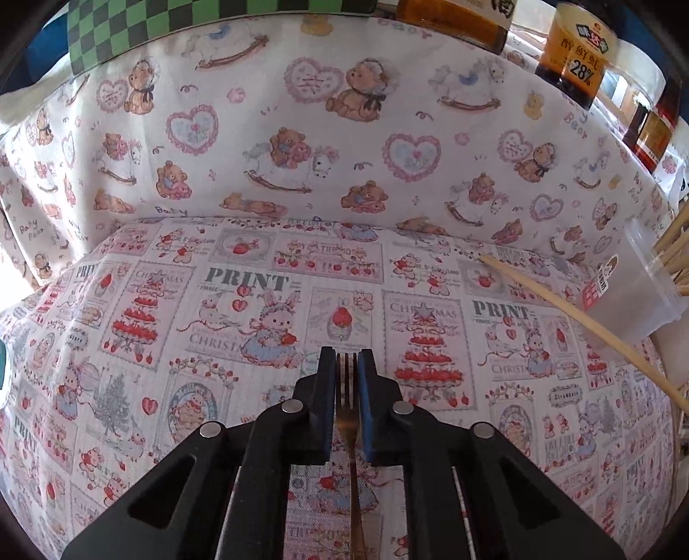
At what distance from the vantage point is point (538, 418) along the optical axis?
0.384ft

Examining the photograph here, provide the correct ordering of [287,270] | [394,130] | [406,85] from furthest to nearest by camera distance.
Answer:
[287,270], [394,130], [406,85]

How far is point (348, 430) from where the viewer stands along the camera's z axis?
0.109 m

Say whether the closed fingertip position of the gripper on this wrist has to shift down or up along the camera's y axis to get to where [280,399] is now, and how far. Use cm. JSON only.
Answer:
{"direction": "down", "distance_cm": 1.9}

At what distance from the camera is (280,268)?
16.2cm

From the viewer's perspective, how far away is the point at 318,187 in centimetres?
15.6

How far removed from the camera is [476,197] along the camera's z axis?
0.165 m

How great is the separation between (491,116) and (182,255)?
0.220 m

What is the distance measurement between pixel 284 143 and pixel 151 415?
0.537ft

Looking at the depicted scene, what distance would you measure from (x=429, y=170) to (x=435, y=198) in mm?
24

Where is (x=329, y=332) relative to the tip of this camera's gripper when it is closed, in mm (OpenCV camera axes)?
(-7, -11, 10)

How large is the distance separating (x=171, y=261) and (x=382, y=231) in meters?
0.153

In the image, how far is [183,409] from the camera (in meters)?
0.104

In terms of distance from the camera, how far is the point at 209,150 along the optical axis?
0.128m

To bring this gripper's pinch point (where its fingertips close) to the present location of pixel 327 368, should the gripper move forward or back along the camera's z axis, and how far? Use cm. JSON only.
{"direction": "back", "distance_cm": 2.8}

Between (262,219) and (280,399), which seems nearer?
(280,399)

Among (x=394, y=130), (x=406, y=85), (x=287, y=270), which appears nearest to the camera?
(x=406, y=85)

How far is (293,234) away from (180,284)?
0.278ft

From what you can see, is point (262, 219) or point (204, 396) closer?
point (204, 396)

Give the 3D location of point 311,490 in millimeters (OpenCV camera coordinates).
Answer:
(-14, 90, 92)

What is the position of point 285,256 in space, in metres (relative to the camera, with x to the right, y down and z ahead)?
(-0.037, -0.020, 0.168)

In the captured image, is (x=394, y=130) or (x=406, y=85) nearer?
(x=406, y=85)

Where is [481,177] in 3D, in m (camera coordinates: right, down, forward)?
(0.095, -0.075, 0.152)

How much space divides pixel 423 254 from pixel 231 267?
0.438 ft

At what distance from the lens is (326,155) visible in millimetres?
139

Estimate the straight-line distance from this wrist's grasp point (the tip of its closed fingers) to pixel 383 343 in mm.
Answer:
25

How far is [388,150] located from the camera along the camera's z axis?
0.454 ft
